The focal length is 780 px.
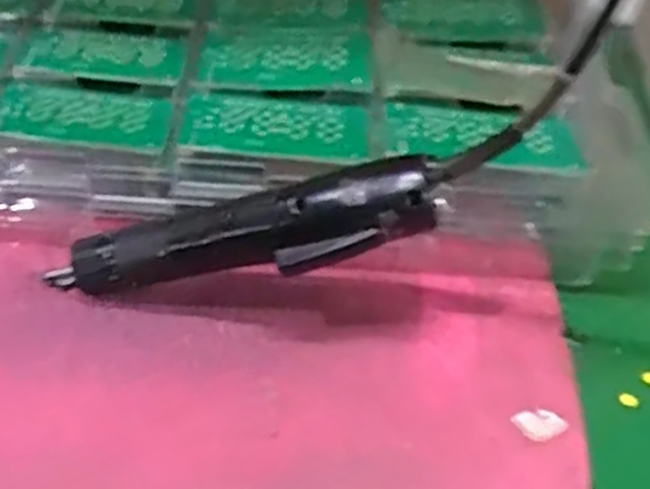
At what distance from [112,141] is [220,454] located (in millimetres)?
193

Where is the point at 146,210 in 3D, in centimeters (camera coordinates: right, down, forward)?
(-10.3, -2.0, 44.4)

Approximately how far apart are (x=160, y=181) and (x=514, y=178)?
193 mm

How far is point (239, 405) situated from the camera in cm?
39.2

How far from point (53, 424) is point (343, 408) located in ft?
0.481

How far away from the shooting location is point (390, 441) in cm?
38.5

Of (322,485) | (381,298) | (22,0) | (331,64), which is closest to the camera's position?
(322,485)

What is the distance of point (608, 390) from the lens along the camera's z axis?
1.403 feet

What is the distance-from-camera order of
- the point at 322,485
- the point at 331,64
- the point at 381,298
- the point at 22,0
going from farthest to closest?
1. the point at 22,0
2. the point at 331,64
3. the point at 381,298
4. the point at 322,485

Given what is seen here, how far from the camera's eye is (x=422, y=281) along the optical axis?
462 mm

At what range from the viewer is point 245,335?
0.422m

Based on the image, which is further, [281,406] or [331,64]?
[331,64]

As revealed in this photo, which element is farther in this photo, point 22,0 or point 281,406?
point 22,0

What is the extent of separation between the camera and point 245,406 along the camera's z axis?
0.392 meters

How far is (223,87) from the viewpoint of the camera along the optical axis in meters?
0.491

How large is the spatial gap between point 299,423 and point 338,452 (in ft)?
0.078

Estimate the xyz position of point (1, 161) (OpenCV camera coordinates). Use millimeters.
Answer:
(-187, -49, 435)

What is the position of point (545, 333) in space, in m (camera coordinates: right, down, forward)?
(0.115, 0.048, 0.439)

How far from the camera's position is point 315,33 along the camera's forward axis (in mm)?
528

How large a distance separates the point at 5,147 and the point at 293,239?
18.2cm

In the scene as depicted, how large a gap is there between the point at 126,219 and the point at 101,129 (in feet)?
0.179

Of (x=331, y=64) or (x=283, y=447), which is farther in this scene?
(x=331, y=64)

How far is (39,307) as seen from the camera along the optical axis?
0.430 m
